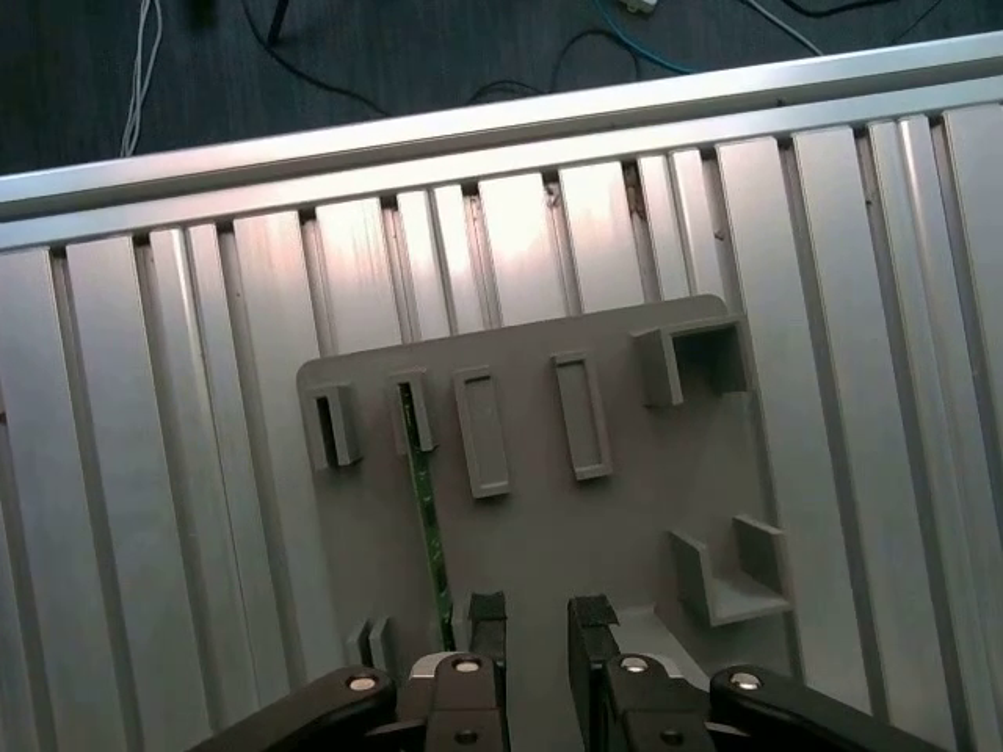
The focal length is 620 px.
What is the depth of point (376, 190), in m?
0.300
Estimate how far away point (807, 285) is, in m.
0.308
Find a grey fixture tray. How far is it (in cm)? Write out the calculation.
Position in the image: (593, 442)
Edges: (331, 573), (763, 501)
Size in the image = √((763 − 331)² + (573 − 501)²) = 438 px
Physical size ≈ 20.8 cm
Depth = focal length × physical size ÷ size in the image = 620 × 20.8 ÷ 438 = 29.4 cm
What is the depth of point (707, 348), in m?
0.290
